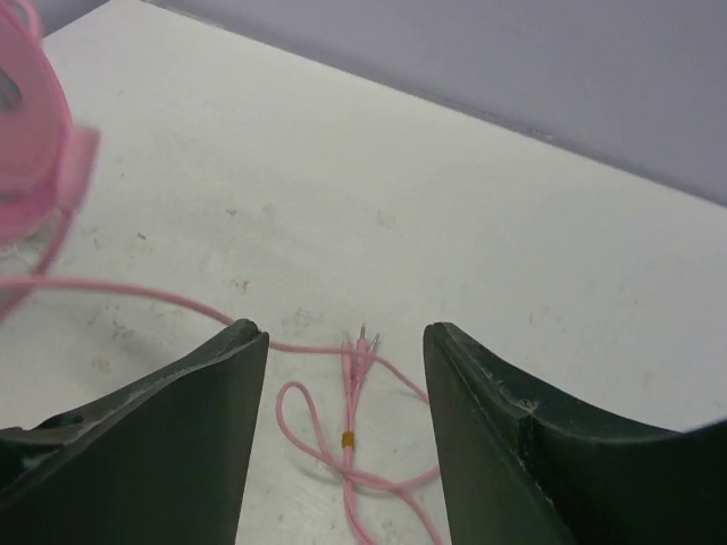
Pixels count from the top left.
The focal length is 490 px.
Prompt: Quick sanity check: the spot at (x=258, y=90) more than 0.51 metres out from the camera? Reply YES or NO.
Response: YES

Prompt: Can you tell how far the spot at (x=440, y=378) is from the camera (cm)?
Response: Roughly 12.8 centimetres from the viewpoint.

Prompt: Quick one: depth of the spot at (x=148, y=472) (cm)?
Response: Depth: 6.7 centimetres.

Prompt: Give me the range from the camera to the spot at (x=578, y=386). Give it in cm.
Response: Around 40.8 centimetres.

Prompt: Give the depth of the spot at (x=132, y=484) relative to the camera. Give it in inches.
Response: It's about 2.4 inches away.

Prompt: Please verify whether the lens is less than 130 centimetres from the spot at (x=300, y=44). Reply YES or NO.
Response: YES

